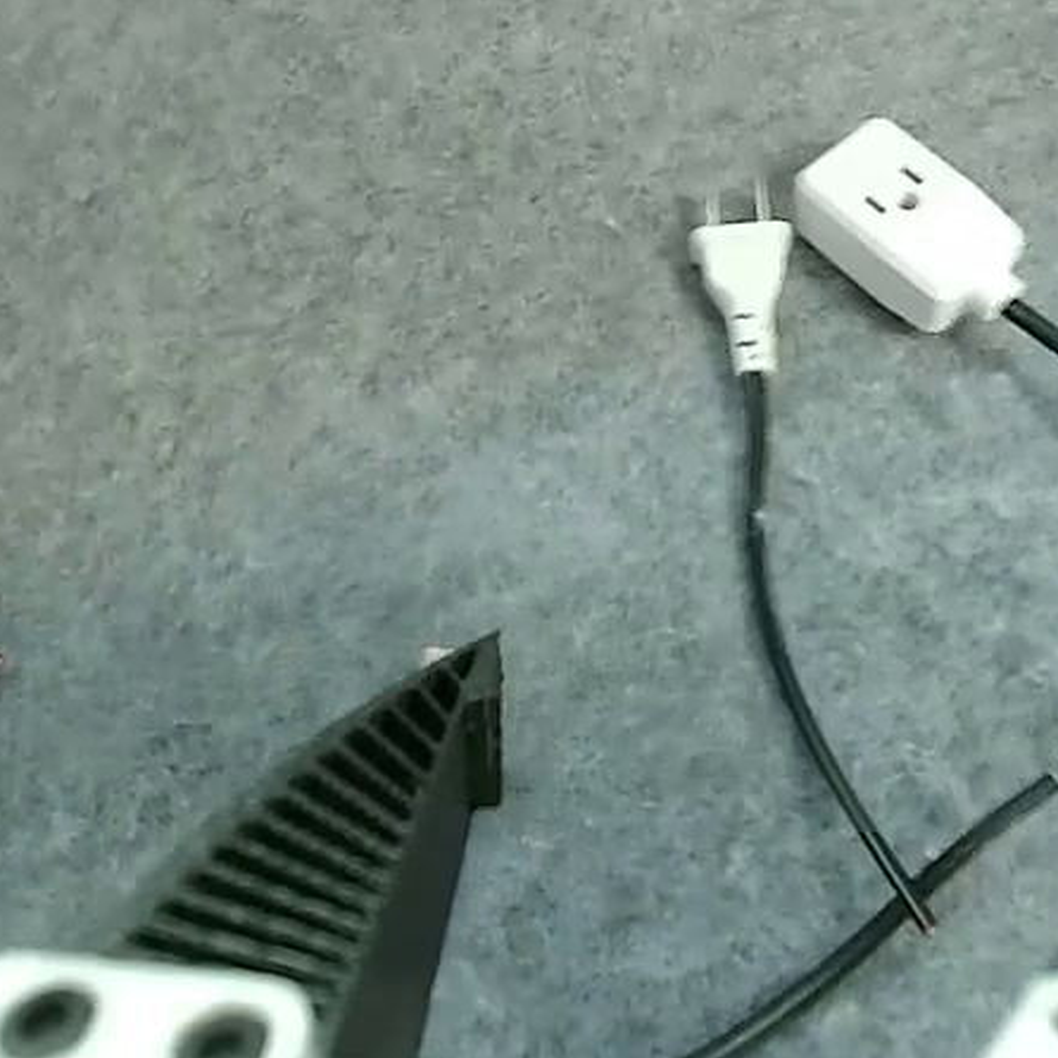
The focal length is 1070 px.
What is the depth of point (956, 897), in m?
0.221
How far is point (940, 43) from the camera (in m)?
0.288
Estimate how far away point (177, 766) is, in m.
0.251
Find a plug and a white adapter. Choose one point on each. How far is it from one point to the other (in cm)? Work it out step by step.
Plug: pixel (740, 257), depth: about 26.2 cm
White adapter: pixel (890, 212), depth: about 25.1 cm
Gap in the image plane: about 3.4 cm
Depth gap = 26.2 - 25.1 = 1.1 cm
Distance = sqrt(gap in the image plane^2 + depth gap^2) = sqrt(3.4^2 + 1.1^2) = 3.6 cm
